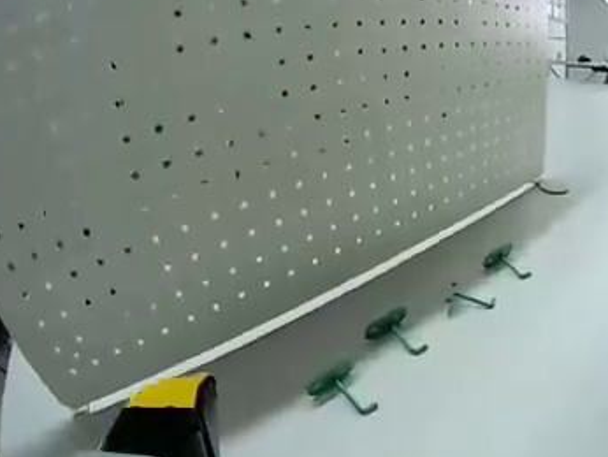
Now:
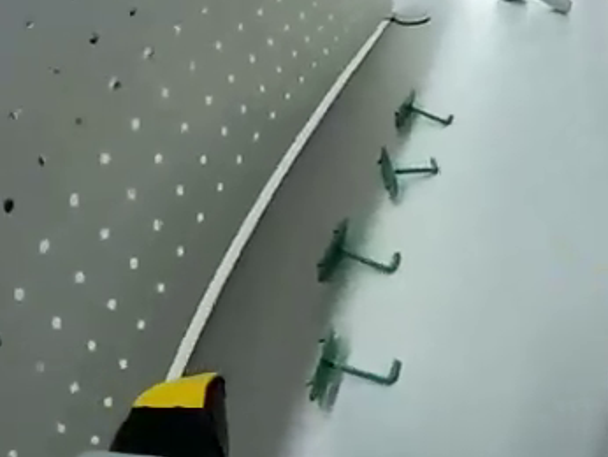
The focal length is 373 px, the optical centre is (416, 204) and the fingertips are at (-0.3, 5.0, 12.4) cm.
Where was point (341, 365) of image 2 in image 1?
[342, 387]
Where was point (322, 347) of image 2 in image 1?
[338, 369]
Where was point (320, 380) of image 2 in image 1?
[323, 387]
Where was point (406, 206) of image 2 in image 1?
[455, 321]
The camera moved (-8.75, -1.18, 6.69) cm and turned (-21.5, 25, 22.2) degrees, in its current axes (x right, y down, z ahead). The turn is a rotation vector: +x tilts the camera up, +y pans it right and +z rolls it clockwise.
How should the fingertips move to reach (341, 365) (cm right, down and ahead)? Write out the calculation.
In image 1: (342, 387)
Lens distortion: too large to triangulate
Estimated depth ≈ 19.2 cm
Right of the camera ≈ -4.2 cm
Down from the camera ≈ 9.0 cm
From the fingertips = (right, down, depth) - fingertips = (-4.2, 9.0, 19.2) - (-0.3, 5.0, 12.4) = (-3.9, 4.0, 6.8) cm
Would the fingertips close on that exact spot? no
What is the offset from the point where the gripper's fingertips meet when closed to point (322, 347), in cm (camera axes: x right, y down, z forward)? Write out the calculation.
In image 1: (338, 369)
Lens distortion: too large to triangulate
Estimated depth ≈ 19.0 cm
Right of the camera ≈ -5.2 cm
Down from the camera ≈ 7.9 cm
From the fingertips = (right, down, depth) - fingertips = (-5.2, 7.9, 19.0) - (-0.3, 5.0, 12.4) = (-4.9, 2.9, 6.6) cm
Would the fingertips close on that exact spot? no
